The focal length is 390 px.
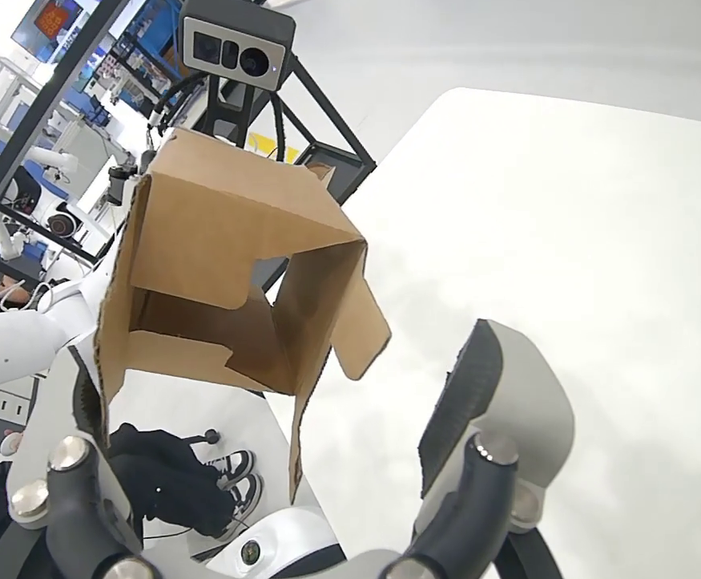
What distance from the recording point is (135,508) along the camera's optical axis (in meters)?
0.85

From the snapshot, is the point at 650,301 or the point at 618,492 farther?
the point at 650,301

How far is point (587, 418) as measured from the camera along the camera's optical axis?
1.229ft

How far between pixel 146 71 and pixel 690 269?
444.2 centimetres

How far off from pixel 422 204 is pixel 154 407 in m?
1.59

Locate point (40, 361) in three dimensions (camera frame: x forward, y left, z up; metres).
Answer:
(0.431, 0.393, -0.093)

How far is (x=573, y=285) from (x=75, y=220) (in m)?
2.11

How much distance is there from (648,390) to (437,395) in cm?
19.2

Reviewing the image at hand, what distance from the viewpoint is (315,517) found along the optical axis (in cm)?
71.1

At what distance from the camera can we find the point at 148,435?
3.233ft

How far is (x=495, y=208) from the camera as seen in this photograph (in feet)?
1.80

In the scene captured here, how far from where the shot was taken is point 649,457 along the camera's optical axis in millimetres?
336

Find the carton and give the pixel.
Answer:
[235, 252]

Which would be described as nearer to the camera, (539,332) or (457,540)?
(457,540)

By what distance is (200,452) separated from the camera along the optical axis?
132.9cm

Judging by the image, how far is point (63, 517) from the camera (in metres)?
0.06

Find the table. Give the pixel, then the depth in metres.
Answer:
(586, 246), 0.457 metres

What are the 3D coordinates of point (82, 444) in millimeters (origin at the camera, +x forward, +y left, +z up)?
(72, 56, -33)

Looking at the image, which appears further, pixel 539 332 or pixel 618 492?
pixel 539 332
